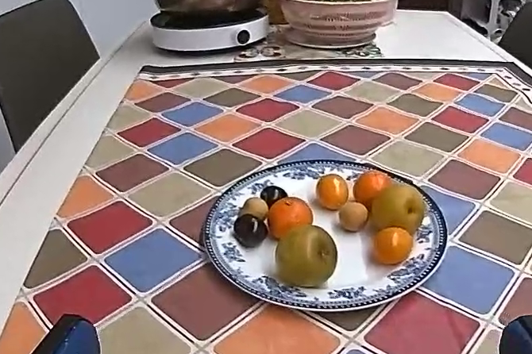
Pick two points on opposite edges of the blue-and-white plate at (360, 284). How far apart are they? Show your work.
Real size: about 21.6 cm
Opposite edges: (202, 235), (446, 235)
Apparent size = 446 - 202 = 244 px
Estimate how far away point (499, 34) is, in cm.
213.7
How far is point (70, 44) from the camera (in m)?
1.004
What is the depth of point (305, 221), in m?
0.425
